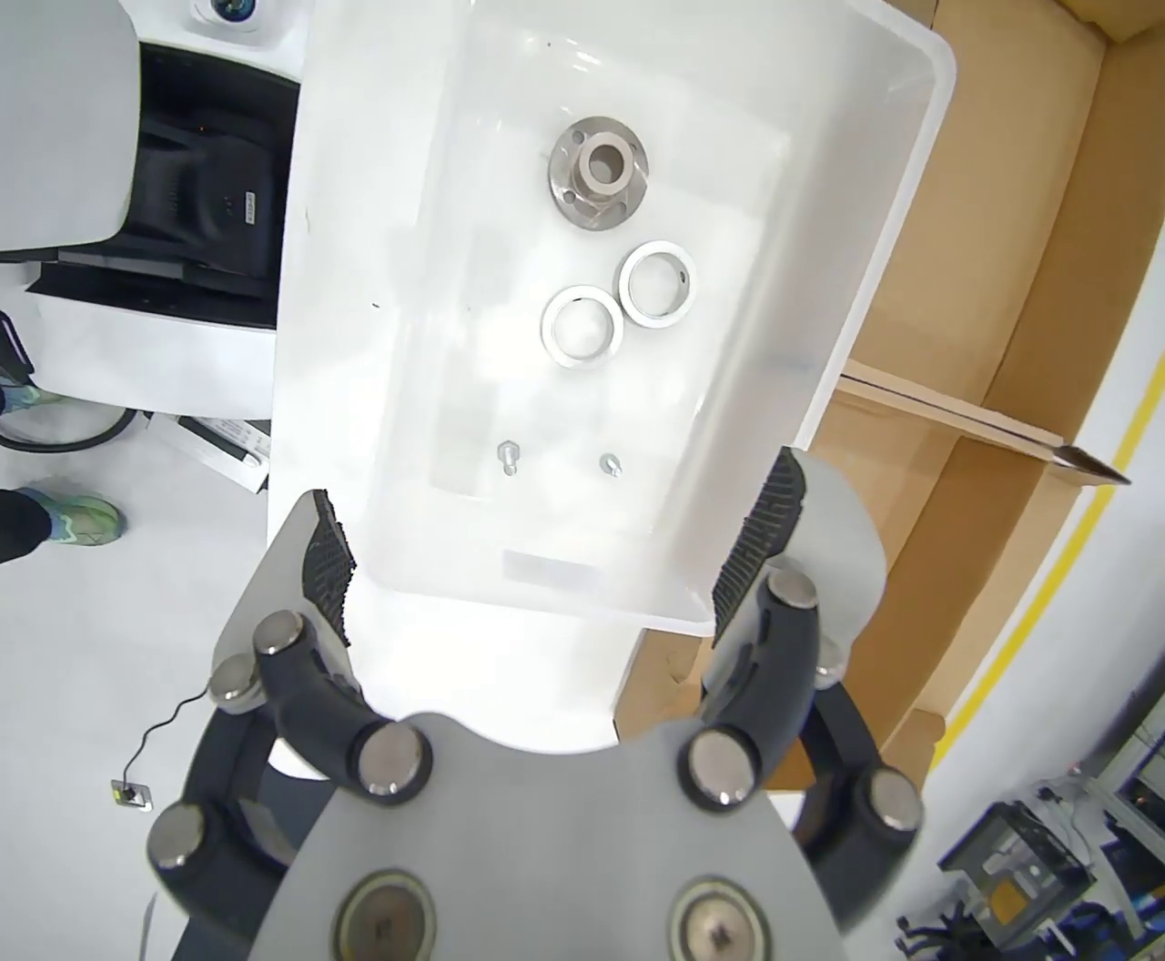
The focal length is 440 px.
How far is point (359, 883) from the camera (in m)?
0.05
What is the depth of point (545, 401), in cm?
28.5
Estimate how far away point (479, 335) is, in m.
0.27
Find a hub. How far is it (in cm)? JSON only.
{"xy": [597, 172], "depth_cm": 23.3}
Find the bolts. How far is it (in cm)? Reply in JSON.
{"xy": [506, 453], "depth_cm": 29.1}
